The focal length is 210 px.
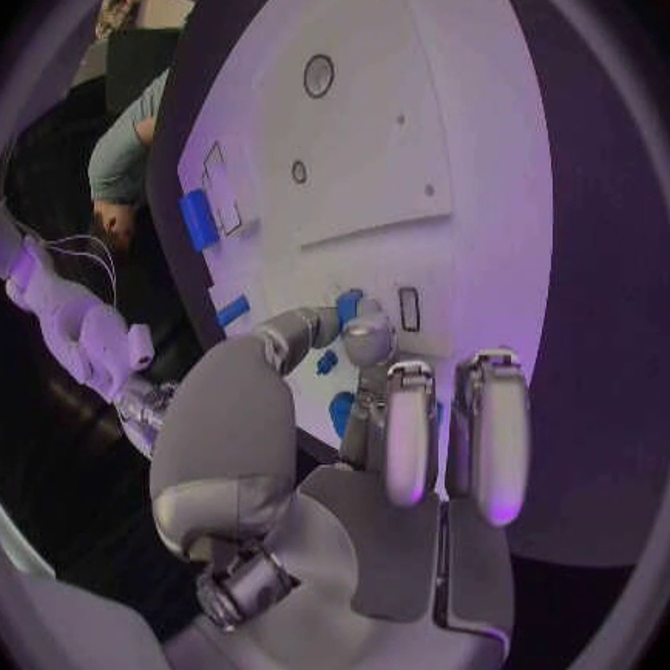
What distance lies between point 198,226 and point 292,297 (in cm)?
13.6

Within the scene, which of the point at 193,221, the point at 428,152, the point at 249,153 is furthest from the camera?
the point at 193,221

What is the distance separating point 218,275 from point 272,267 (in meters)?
0.124

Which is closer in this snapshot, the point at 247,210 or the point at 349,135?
the point at 349,135

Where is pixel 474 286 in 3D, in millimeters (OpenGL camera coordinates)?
(76, 22, -99)

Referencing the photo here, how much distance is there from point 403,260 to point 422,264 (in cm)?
1.1

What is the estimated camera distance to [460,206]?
3.43 inches

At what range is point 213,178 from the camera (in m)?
0.157

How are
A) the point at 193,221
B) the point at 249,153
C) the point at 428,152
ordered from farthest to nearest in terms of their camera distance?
the point at 193,221
the point at 249,153
the point at 428,152

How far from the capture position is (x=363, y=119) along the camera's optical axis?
88 millimetres

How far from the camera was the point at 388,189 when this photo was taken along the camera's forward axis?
9.8cm

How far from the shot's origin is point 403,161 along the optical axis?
0.088 metres

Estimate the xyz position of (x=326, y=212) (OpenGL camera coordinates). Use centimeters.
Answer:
(-0.5, 6.2, -12.5)

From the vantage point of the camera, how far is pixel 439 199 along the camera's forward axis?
0.087m

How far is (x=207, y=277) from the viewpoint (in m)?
0.288

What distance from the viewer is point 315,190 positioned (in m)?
0.122

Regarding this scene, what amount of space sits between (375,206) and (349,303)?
0.162ft

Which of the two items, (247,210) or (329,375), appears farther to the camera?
(329,375)

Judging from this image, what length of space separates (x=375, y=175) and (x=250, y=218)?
11.5 cm

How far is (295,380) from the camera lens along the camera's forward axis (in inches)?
10.17

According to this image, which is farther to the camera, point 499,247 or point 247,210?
point 247,210

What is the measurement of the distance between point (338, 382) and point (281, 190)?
148 millimetres

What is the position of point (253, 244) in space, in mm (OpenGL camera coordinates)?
(-79, 71, -189)
